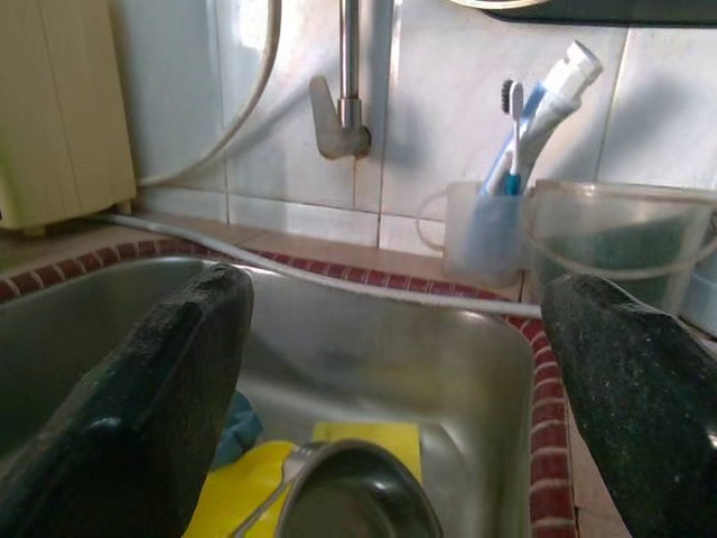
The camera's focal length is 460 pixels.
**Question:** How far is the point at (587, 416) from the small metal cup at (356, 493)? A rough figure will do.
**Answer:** The 3D distance between the point at (587, 416) and the small metal cup at (356, 493) comes to 23 cm.

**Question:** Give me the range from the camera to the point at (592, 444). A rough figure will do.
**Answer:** From the lens, the point at (592, 444) is about 8 cm away.

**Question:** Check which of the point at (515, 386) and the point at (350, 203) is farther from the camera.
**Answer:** Of the point at (515, 386) and the point at (350, 203), the one farther from the camera is the point at (350, 203).

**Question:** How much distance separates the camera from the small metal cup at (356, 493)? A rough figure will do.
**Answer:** The small metal cup at (356, 493) lies at roughly 28 cm from the camera.

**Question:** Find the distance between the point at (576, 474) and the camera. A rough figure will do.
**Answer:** Relative to the camera, the point at (576, 474) sits at a depth of 19 cm.

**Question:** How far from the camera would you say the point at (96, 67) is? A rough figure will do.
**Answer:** The range from the camera to the point at (96, 67) is 48 cm.

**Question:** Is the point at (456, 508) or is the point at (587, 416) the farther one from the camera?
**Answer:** Ranking the point at (456, 508) and the point at (587, 416) by depth, the farther comes out as the point at (456, 508).

